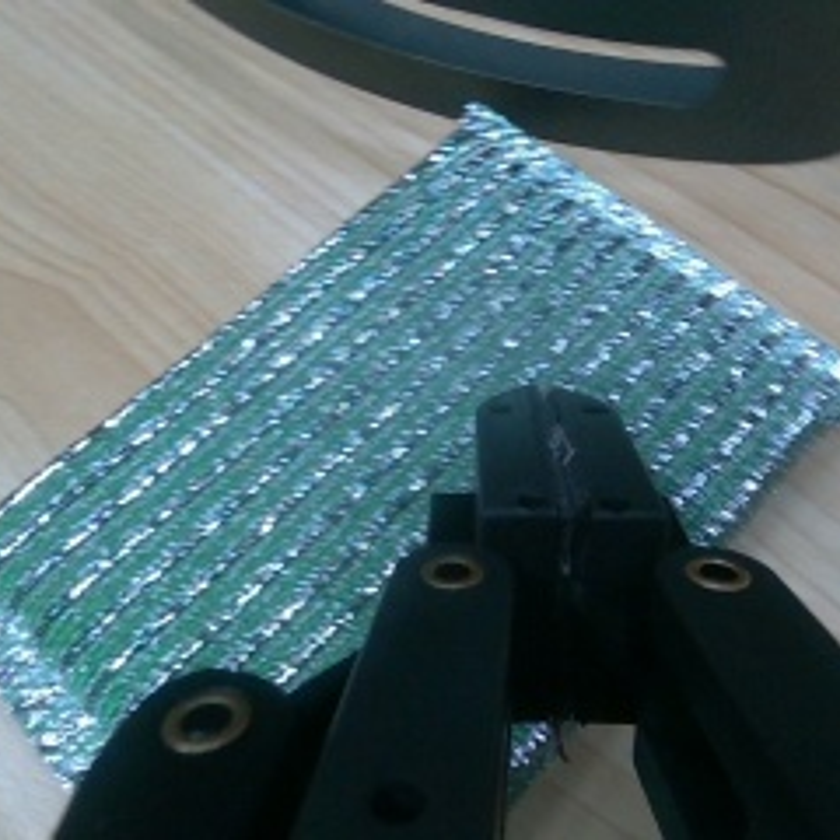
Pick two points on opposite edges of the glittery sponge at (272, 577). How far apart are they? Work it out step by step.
Real span ~ 12.3 cm
Endpoints: (47, 754), (692, 250)
Span in the image = sqrt((692 - 47)**2 + (754 - 250)**2) = 819 px
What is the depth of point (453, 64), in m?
0.163
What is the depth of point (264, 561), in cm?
10.1
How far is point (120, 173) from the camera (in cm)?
16.5
